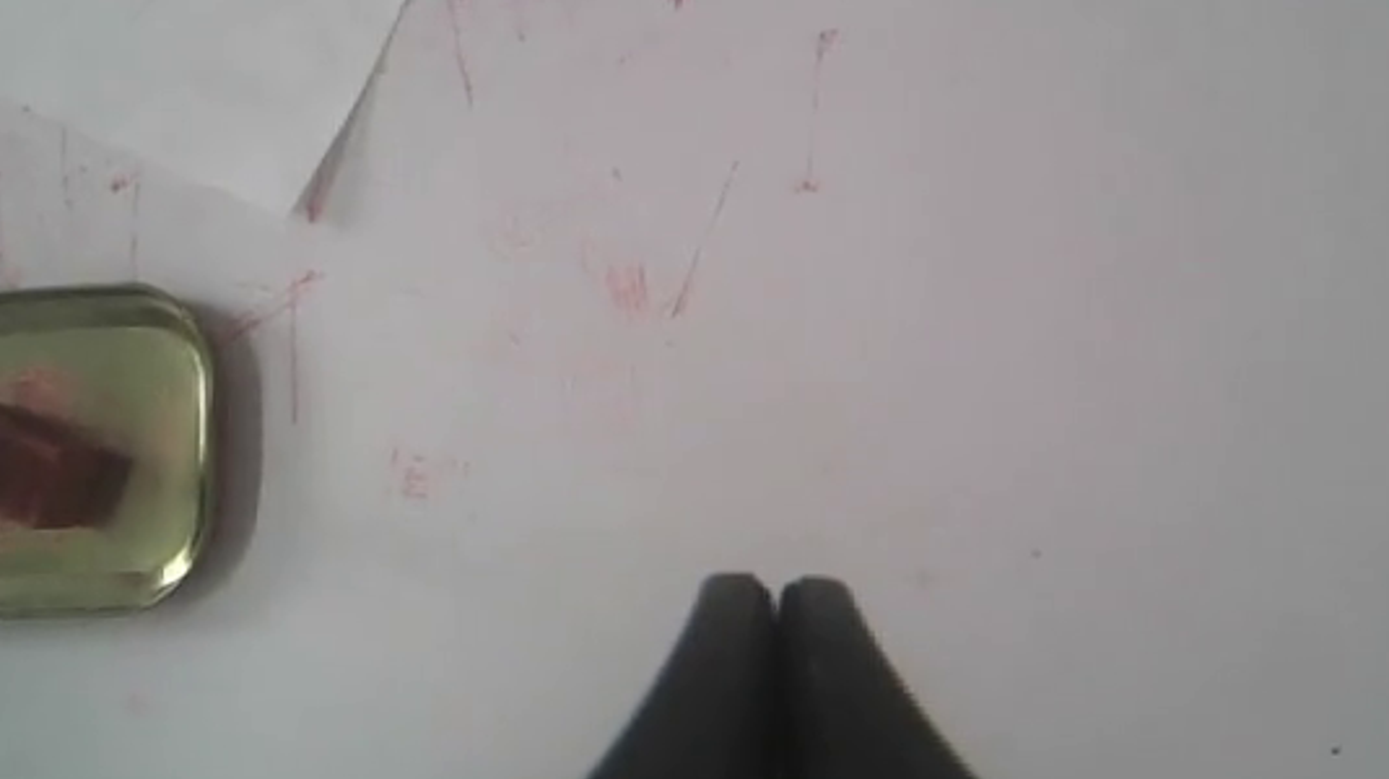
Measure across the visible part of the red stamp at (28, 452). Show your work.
Actual size ≈ 2.9 cm
Opposite edges: (8, 519), (41, 412)
Size in the image = sqrt((41 - 8)^2 + (519 - 412)^2) = 112 px
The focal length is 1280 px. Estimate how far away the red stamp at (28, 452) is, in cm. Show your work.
Depth = focal length * actual size / size in the image = 1280 * 2.9 / 112 = 33.1 cm
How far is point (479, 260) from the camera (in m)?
0.32
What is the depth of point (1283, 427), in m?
0.28
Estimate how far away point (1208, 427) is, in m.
0.28
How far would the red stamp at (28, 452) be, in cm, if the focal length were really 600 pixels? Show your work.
Depth = focal length * actual size / size in the image = 600 * 2.9 / 112 = 15.5 cm
